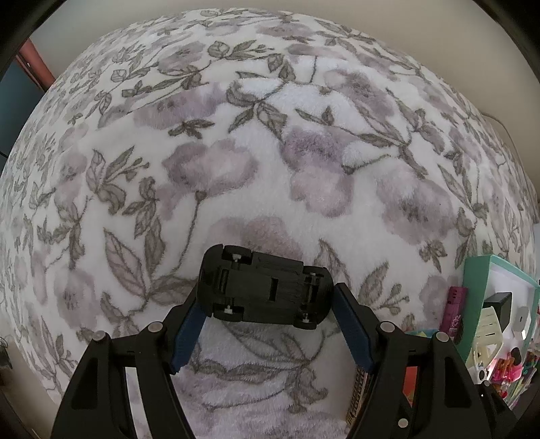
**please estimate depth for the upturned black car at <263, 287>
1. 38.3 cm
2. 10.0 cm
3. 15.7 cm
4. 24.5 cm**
2

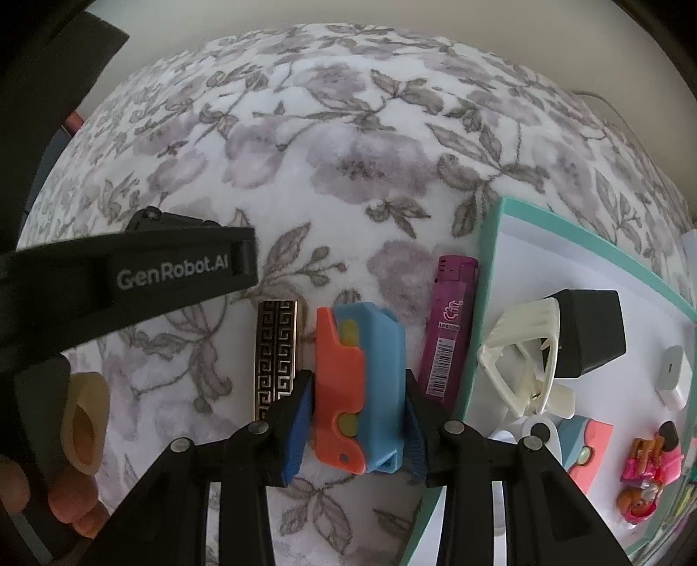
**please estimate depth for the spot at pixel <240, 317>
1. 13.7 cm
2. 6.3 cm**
1

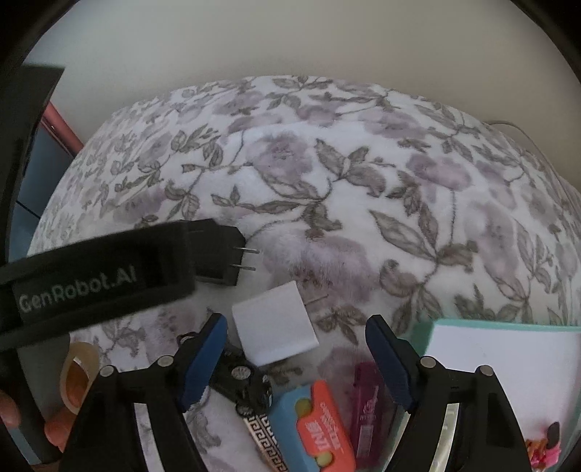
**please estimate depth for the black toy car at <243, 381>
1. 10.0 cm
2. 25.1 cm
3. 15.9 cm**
1

